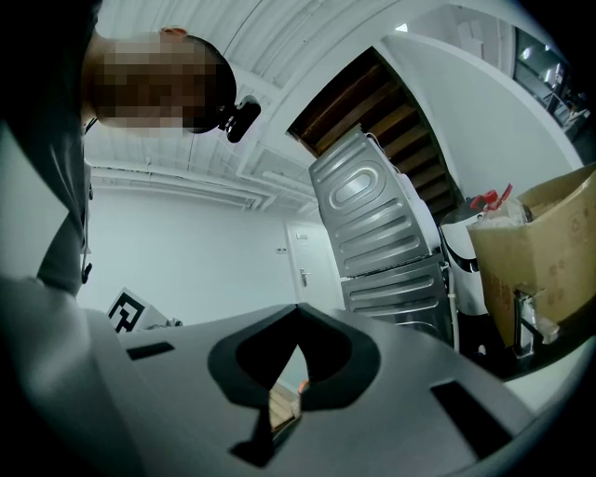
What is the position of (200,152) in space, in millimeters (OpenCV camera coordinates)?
(-1303, -1124, 1495)

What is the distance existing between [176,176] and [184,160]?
0.944ft

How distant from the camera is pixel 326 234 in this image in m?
3.54

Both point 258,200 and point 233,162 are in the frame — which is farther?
point 258,200

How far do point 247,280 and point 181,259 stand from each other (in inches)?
37.70

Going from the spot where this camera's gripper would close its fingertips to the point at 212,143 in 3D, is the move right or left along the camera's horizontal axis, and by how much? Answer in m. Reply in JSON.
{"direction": "left", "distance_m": 1.082}

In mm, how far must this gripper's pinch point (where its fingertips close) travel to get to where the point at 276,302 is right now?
2218

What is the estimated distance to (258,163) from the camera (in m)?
1.90

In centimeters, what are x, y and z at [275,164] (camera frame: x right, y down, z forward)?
(-34.8, -109.3, 198.8)

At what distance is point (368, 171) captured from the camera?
672 mm

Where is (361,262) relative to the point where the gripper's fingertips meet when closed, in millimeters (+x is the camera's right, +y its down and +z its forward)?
(336, 81, 577)

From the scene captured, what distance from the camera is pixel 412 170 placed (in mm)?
1366

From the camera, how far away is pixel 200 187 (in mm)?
1658

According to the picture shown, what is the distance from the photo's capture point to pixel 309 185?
232.6 centimetres

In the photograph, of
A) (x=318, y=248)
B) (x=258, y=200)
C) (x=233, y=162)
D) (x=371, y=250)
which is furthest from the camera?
(x=318, y=248)

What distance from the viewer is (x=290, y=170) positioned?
217.0 cm

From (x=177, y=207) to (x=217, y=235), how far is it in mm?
752

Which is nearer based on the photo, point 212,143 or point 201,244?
point 212,143

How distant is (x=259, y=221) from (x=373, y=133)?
7.065 ft

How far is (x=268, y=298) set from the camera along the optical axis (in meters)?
2.03

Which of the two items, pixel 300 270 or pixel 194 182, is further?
pixel 300 270

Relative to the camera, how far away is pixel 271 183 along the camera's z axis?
6.596 ft

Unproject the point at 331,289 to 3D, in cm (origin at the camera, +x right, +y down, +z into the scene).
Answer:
(70.7, 113.9, 287.4)

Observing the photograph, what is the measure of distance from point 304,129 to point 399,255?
5.371 ft

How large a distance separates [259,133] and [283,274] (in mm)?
2055

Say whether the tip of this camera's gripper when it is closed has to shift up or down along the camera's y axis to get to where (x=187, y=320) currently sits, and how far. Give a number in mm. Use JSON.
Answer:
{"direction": "down", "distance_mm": 978}

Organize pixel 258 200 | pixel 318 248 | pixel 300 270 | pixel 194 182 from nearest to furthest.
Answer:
pixel 194 182, pixel 258 200, pixel 300 270, pixel 318 248
